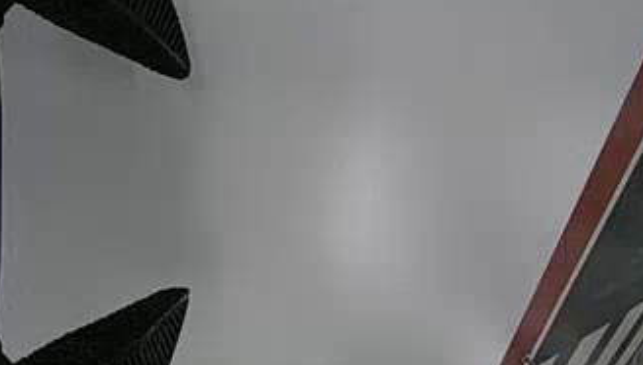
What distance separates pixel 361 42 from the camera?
24.1cm

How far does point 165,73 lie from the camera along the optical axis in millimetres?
200

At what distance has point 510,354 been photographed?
2.936 meters

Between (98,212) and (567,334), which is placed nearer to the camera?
(98,212)

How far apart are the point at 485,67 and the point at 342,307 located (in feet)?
0.723

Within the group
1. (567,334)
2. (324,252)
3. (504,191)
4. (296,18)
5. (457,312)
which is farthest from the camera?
(567,334)

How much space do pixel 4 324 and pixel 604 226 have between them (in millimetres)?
3226

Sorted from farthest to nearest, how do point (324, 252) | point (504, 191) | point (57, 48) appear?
point (504, 191) → point (324, 252) → point (57, 48)

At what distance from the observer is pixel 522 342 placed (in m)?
2.943

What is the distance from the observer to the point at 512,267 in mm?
474

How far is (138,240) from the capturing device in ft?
0.779

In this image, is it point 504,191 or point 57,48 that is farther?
point 504,191

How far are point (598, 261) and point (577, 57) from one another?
3258 millimetres

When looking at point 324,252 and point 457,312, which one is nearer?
point 324,252

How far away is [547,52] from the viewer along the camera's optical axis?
12.65 inches

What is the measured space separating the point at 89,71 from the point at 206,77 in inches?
1.94

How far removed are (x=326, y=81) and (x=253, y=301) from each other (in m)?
0.160

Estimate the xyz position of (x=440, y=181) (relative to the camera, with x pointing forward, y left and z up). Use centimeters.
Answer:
(33.6, -9.6, 0.1)

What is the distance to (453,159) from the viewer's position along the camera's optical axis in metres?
0.330

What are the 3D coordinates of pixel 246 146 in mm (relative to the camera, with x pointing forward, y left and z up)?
(240, 41, 20)

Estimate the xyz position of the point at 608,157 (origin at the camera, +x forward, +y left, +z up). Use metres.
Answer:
(2.276, -1.636, 0.140)

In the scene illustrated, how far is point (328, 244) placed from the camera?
310 mm

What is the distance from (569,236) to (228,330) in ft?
8.950
